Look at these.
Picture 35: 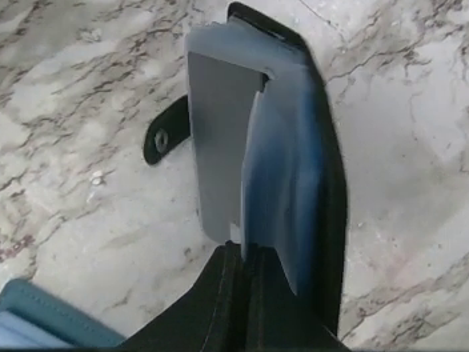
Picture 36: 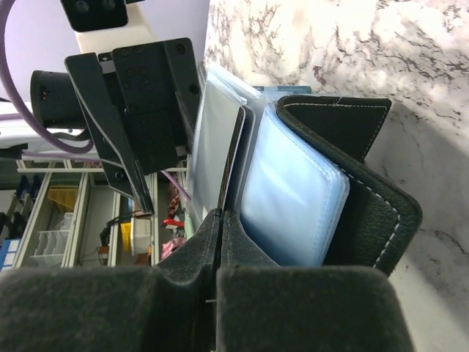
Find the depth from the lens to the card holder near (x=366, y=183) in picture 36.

~8.8 cm

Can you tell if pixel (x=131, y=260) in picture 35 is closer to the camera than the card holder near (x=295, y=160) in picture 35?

No

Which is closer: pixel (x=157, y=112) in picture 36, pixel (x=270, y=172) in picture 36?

Pixel (x=270, y=172) in picture 36

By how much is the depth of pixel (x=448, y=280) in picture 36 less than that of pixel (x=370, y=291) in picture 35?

13.0 cm

